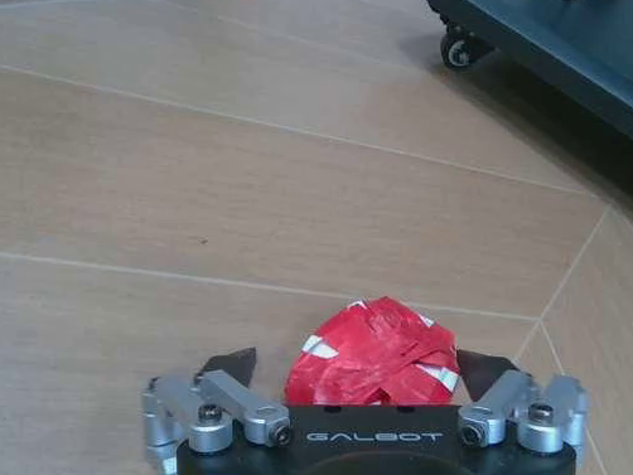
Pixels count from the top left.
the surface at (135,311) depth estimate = 222 millimetres.
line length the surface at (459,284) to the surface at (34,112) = 267 millimetres.
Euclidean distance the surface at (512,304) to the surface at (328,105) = 204 millimetres.
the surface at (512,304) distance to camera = 298 millimetres.
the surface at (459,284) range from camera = 296 millimetres.
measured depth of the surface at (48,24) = 349 millimetres.
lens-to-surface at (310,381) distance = 191 millimetres.
